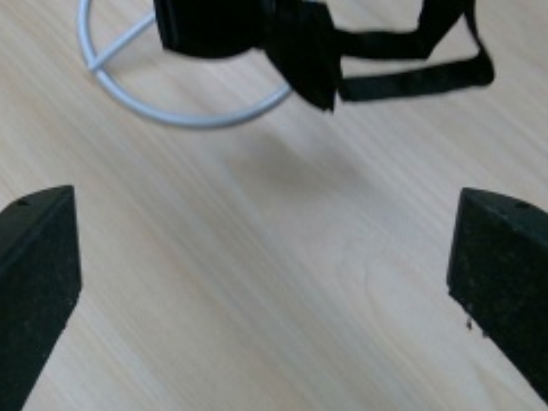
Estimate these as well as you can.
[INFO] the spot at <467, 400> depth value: 9.6 inches
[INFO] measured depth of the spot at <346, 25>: 11.2 inches
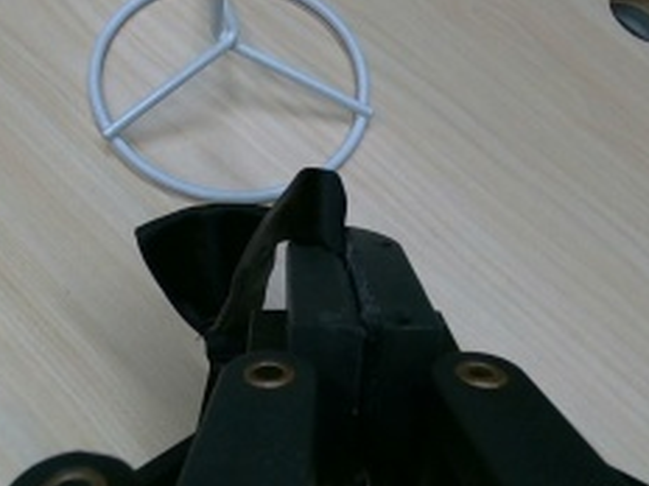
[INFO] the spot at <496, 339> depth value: 10.7 inches
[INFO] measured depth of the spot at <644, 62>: 14.0 inches
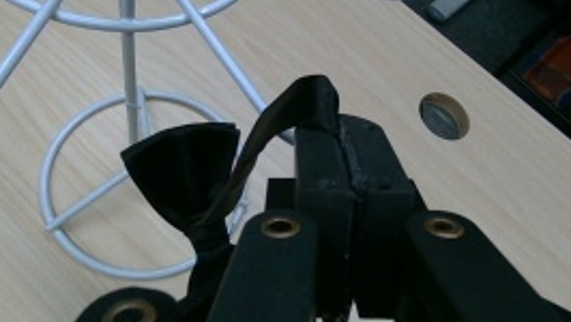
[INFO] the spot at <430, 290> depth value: 2.5 inches
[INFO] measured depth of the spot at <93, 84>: 13.7 inches
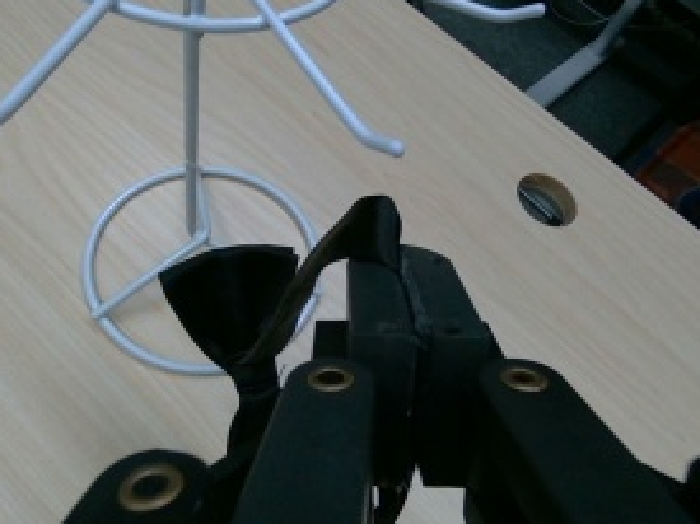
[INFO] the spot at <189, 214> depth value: 11.5 inches
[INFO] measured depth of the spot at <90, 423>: 10.9 inches
